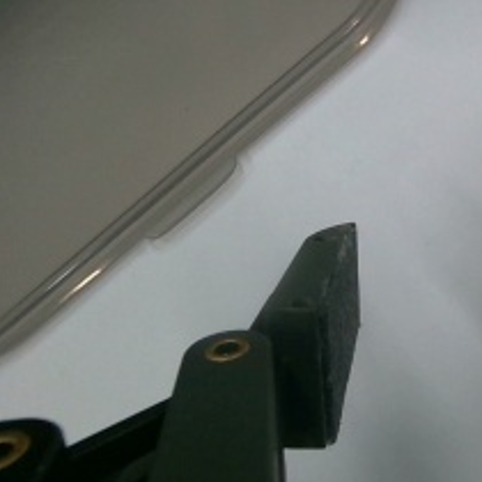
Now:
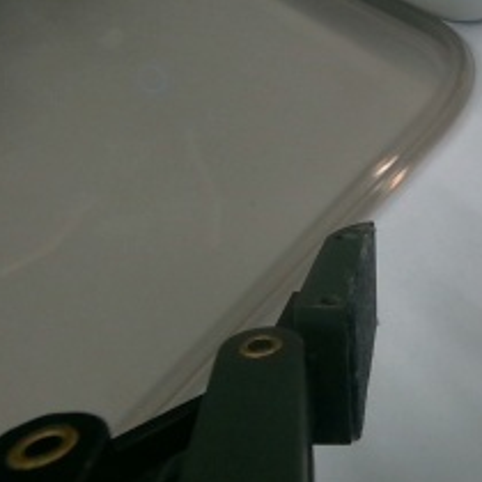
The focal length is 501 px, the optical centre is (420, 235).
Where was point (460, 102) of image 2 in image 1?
[378, 22]
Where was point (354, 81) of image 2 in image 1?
out of view
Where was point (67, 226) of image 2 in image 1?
[40, 119]
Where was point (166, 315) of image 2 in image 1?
[95, 202]
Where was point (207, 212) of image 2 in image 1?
[145, 114]
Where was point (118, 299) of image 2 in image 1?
[63, 185]
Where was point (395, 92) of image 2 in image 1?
[323, 10]
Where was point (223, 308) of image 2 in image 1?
[137, 200]
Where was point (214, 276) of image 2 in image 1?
[137, 172]
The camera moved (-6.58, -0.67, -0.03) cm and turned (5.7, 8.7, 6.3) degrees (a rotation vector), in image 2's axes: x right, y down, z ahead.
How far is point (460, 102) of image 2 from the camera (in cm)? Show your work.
In image 1: (378, 22)
Lens distortion: small
Without the rotation = (378, 22) rotated by (-5.7, -8.7, -6.3) degrees = (282, 84)
Disparity in x = 282 - 460 = -178 px
Pixels from centre = 282 - 420 = -138 px
Depth = (focal length * move right - pixels from centre * move ahead) / disparity = (501 * (-6.58) - (-138) * (-0.03)) / (-178) = (-3296.58 - 4.14) / (-178) = -3300.72 / (-178) = 18.5 cm
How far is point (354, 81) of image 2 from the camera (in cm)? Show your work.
In image 1: out of view, so can't triangulate
Depth by eye: about 19.9 cm
